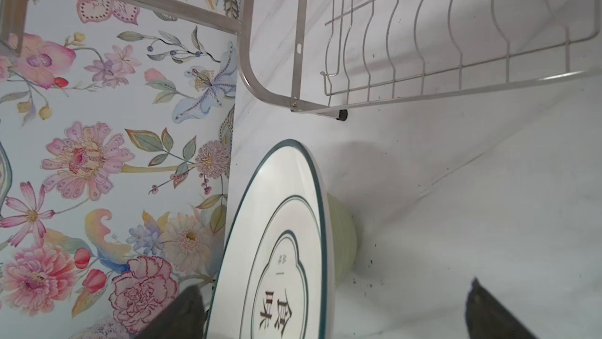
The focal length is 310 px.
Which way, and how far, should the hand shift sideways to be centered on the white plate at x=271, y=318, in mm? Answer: left by 36
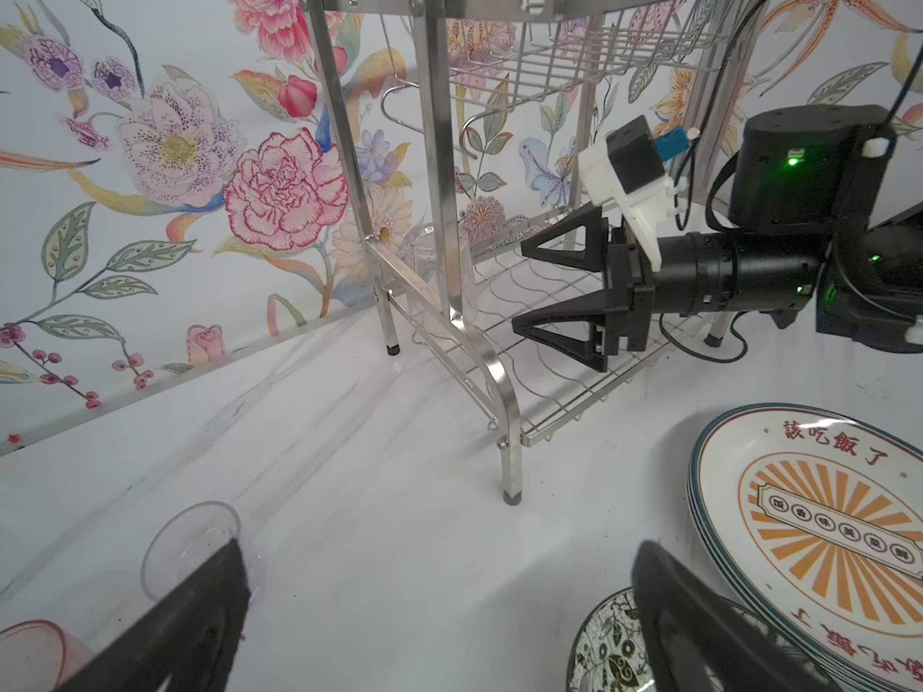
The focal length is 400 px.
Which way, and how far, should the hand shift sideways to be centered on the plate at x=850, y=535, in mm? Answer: right by 304
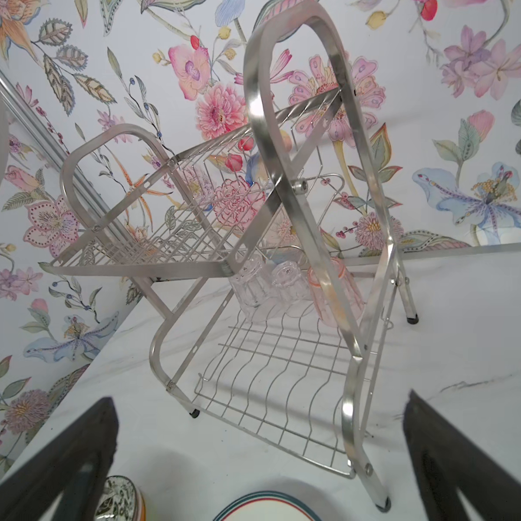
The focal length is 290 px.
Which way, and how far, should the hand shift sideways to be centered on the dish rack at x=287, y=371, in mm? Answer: right by 54
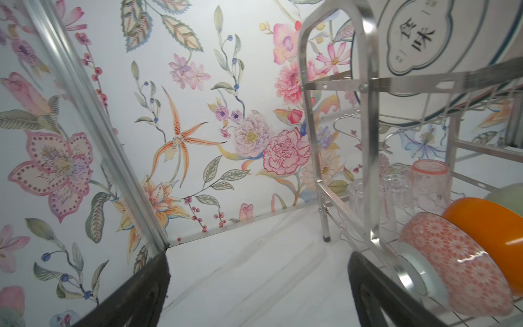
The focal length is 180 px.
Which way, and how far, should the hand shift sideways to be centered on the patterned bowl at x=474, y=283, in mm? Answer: right by 232
